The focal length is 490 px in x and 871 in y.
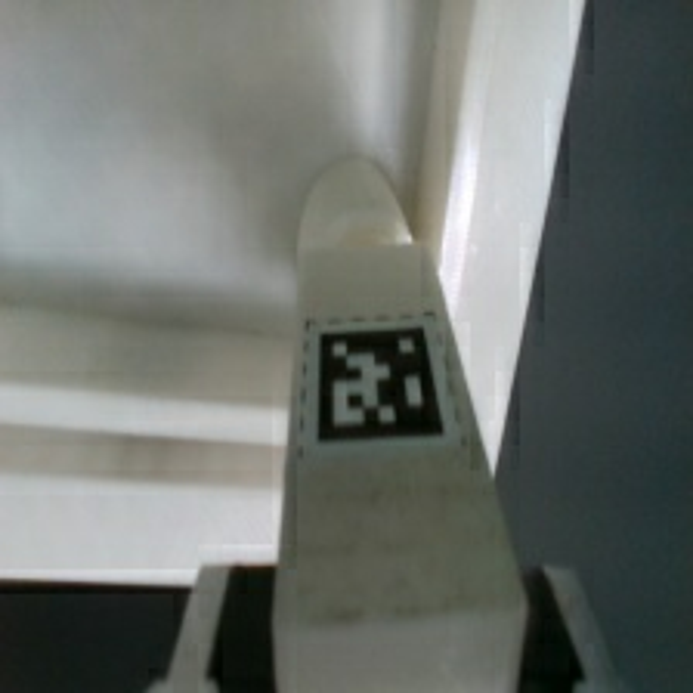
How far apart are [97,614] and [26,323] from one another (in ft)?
0.229

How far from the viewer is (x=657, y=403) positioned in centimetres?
18.6

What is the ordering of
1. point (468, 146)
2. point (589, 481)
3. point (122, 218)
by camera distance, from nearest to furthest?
point (468, 146)
point (122, 218)
point (589, 481)

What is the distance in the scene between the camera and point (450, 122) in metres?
0.123

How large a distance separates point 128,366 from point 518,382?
0.128m

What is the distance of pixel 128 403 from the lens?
131 mm

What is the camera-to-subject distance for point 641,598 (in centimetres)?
21.3

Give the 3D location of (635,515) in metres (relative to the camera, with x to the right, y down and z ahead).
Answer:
(0.116, 0.040, 0.200)

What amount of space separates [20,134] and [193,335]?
5.4cm

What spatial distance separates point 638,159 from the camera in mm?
158

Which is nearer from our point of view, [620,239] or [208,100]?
[208,100]

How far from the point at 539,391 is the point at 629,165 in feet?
0.167

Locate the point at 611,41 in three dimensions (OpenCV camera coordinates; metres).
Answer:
(0.078, -0.050, 0.147)

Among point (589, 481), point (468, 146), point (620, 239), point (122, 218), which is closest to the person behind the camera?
point (468, 146)

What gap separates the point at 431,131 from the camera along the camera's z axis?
0.450 feet

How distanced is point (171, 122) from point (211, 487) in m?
0.058

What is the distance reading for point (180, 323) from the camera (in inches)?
5.95

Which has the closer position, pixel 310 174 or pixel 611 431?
pixel 310 174

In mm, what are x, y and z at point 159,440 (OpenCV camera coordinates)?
(-53, 16, 136)

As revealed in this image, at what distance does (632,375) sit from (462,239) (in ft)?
0.314

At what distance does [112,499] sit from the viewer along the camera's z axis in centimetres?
13.5

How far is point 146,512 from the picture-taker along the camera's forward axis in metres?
0.137

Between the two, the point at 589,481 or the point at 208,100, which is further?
the point at 589,481
